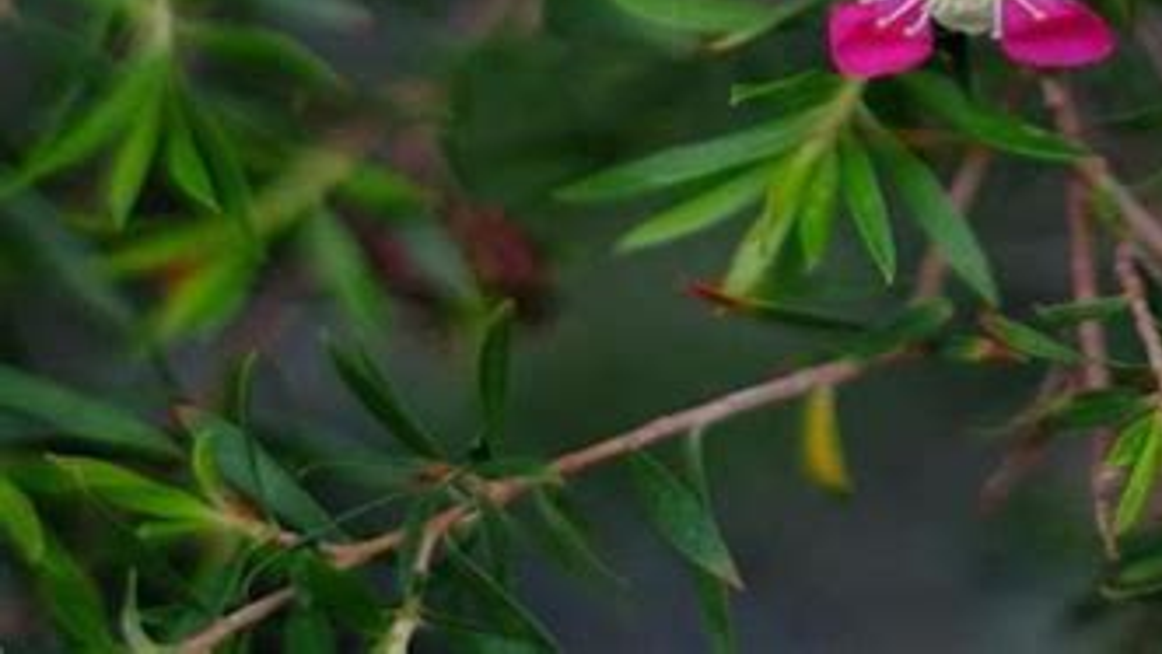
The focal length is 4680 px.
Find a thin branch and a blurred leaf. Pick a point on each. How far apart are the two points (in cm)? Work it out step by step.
Thin branch: at (1146, 327), depth ≈ 24.5 cm
Blurred leaf: at (691, 162), depth ≈ 25.7 cm
Difference in the image plane ≈ 2.6 cm
Depth difference = 25.7 - 24.5 = 1.2 cm
Distance = √(difference in the image plane² + depth difference²) = √(2.6² + 1.2²) = 2.9 cm
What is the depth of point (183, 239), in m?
0.279
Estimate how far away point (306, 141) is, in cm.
28.6
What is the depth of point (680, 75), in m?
0.303
